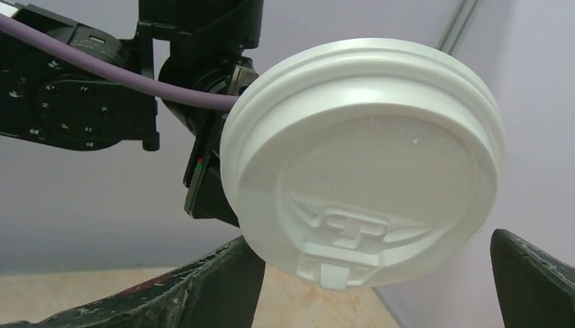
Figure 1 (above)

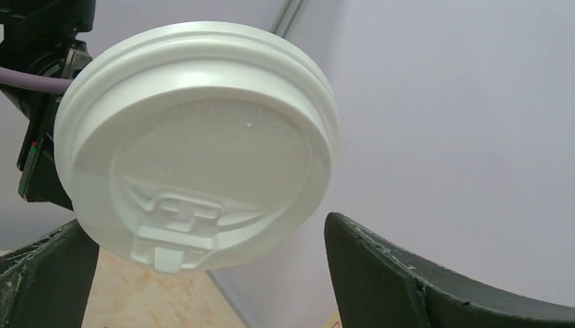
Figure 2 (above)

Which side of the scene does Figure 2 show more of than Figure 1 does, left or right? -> right
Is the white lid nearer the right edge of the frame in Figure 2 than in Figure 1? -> no
